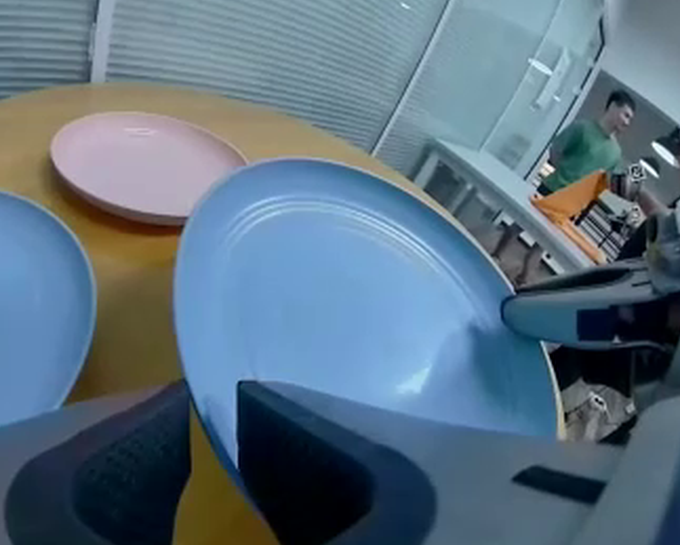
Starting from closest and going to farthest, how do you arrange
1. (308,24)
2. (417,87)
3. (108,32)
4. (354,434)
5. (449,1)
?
(354,434) < (108,32) < (308,24) < (449,1) < (417,87)

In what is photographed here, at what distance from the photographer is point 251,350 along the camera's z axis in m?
0.14

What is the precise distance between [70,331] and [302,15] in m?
1.05

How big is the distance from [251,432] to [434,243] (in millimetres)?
191

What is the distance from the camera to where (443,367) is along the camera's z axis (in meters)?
0.20

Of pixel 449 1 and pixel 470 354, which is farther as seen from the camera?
pixel 449 1

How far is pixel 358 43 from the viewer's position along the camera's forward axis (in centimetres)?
103.2

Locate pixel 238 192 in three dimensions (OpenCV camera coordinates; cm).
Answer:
(-5.2, -4.3, 16.0)

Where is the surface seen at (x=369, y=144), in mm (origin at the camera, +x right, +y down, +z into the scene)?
(165, -605, 1513)

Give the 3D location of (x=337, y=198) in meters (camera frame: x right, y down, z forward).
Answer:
(0.000, -0.049, 0.216)

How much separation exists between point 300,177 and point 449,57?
1.69 m

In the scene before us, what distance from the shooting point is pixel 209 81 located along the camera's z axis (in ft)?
2.54

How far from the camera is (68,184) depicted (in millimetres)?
261

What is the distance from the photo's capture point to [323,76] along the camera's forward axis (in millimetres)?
1043

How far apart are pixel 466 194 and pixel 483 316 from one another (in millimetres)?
2908

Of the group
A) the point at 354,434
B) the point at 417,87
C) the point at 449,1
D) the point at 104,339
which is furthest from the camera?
the point at 417,87

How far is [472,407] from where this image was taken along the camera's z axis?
0.659ft

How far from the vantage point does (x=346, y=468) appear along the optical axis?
68mm

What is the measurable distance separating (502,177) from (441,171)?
15.14 inches

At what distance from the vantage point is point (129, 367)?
21.1 centimetres

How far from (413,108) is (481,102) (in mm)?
751

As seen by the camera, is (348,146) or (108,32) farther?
(348,146)

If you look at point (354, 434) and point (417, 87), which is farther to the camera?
point (417, 87)
